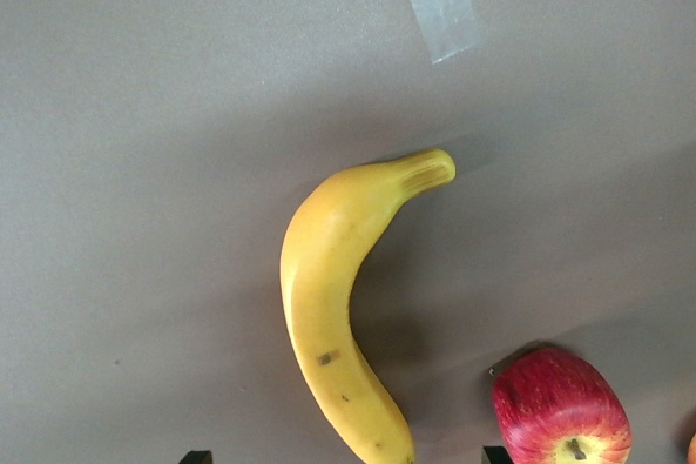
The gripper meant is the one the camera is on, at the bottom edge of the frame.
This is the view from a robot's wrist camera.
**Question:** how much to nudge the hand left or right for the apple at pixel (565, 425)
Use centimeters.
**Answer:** right: 9.2cm

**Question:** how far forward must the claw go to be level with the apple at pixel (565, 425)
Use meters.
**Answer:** 0.036m

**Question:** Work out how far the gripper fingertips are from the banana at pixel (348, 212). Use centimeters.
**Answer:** 9.0cm

